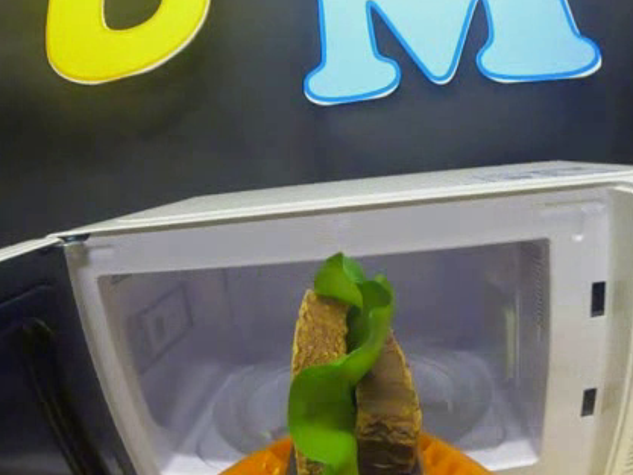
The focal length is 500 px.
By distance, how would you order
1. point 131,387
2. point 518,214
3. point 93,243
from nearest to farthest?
point 518,214
point 93,243
point 131,387

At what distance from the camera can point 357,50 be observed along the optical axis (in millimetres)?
524

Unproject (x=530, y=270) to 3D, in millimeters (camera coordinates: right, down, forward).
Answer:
(125, 22, 271)

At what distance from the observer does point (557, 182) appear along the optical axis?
22.6 cm

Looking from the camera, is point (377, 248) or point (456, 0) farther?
point (456, 0)

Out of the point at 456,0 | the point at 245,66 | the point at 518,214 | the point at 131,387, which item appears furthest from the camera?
the point at 245,66

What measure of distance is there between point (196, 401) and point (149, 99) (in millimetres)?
414

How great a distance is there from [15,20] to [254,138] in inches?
18.24

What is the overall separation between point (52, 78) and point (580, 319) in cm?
68.8

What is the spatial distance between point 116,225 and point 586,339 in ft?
0.90

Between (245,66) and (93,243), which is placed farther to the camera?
(245,66)

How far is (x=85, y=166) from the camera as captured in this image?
1.985 ft

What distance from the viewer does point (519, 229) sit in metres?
0.23

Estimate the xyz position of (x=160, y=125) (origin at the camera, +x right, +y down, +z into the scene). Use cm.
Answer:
(-19.4, -15.8, 57.9)

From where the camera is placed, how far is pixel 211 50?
553 mm

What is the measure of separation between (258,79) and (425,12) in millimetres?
212

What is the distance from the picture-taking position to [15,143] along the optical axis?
613mm

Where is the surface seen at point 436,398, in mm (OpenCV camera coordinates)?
(94, 148, 370)

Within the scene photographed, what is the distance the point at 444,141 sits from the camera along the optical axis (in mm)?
525

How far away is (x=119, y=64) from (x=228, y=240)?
18.05 inches

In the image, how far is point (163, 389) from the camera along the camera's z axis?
1.115 feet

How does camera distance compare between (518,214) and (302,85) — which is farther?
(302,85)

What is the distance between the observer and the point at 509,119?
19.97 inches
